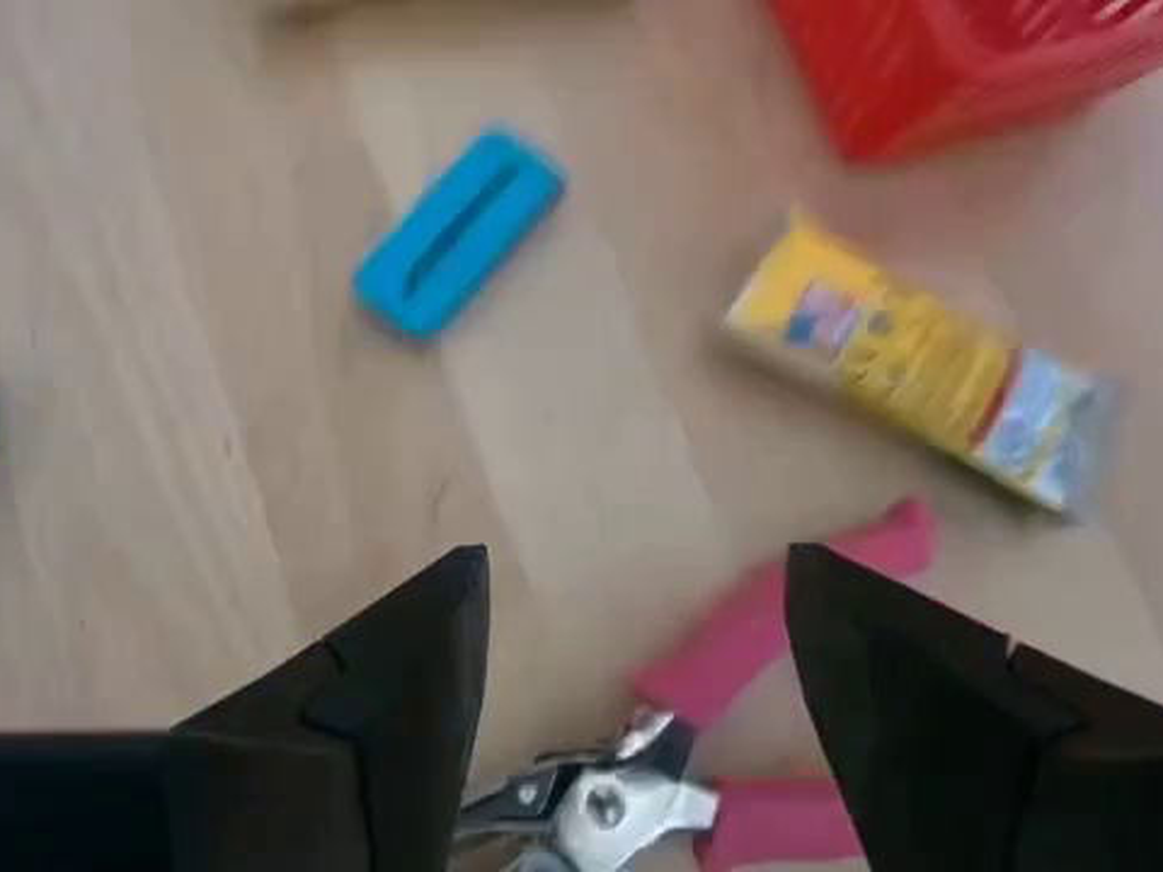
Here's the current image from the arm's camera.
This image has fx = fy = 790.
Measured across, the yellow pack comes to 3.0 centimetres.
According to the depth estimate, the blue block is 18.1 centimetres from the camera.
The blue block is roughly 2.4 centimetres across.
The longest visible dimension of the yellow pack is 9.4 centimetres.
